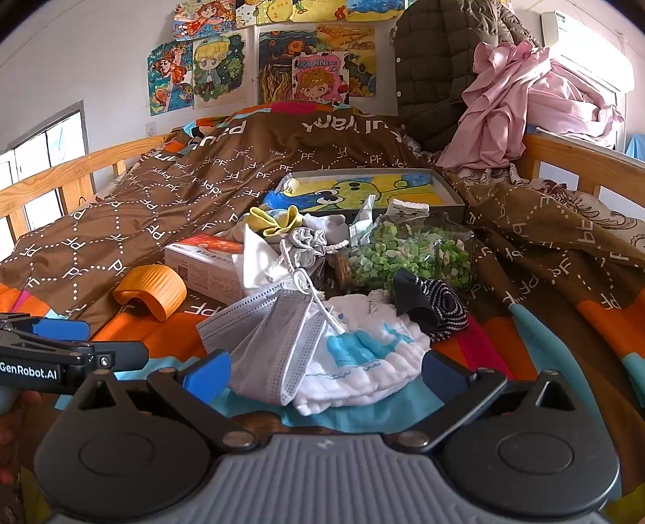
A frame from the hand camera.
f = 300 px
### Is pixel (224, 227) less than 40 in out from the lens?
Yep.

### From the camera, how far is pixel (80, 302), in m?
0.29 m.

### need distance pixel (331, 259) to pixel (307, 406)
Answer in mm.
229 mm.

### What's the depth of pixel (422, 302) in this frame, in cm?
23 cm.

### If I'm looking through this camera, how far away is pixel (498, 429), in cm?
5 cm.

